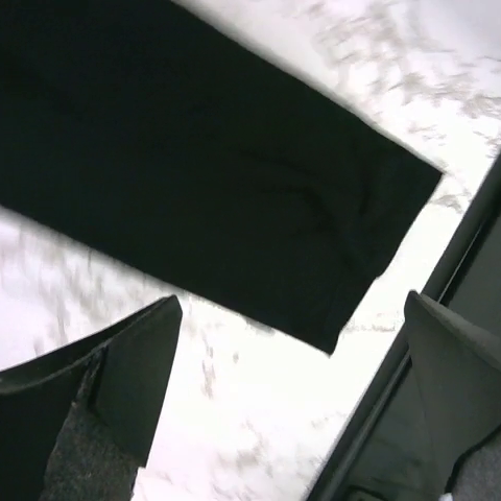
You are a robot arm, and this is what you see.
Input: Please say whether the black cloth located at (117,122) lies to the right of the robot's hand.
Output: No.
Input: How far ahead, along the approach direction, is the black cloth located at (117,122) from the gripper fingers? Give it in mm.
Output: Around 234 mm.
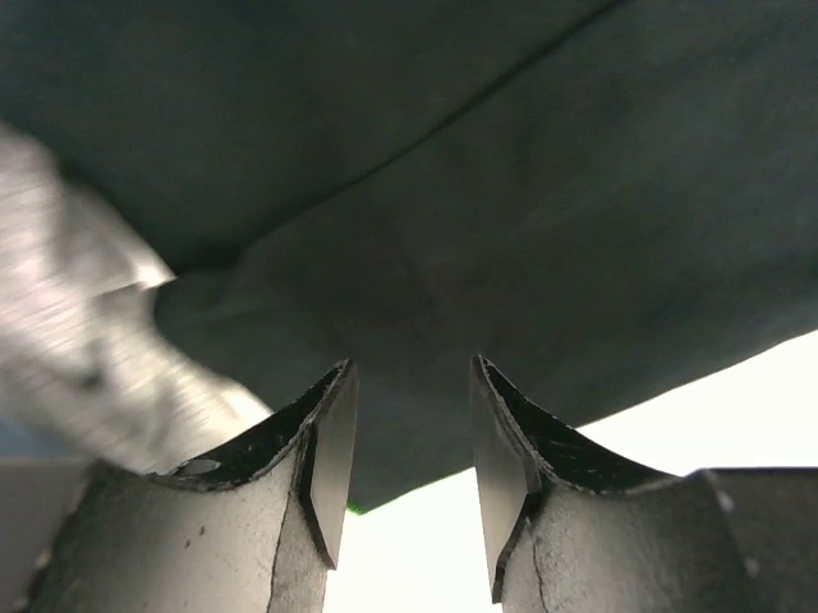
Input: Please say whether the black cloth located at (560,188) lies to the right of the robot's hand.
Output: Yes.
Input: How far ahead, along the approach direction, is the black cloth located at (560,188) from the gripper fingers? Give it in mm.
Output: Around 48 mm.
